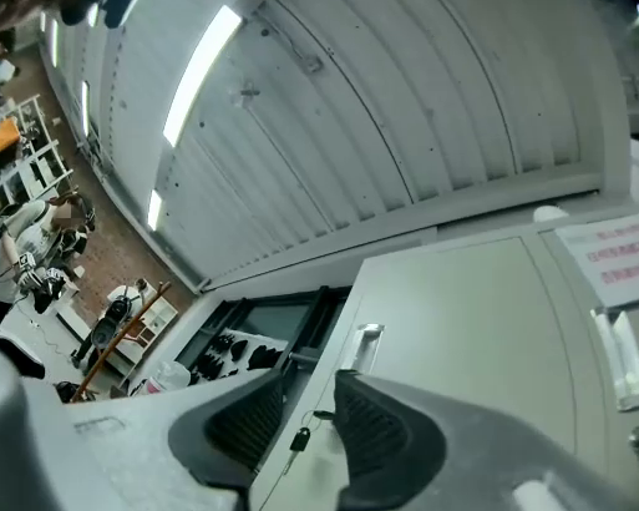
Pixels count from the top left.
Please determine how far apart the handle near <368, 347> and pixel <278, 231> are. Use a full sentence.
From the handle near <368, 347> to pixel <278, 231> it is 1.94 meters.
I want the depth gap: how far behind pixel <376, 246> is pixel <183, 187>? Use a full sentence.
Behind pixel <376, 246>, at a greater camera distance, sits pixel <183, 187>, by 0.91 meters.
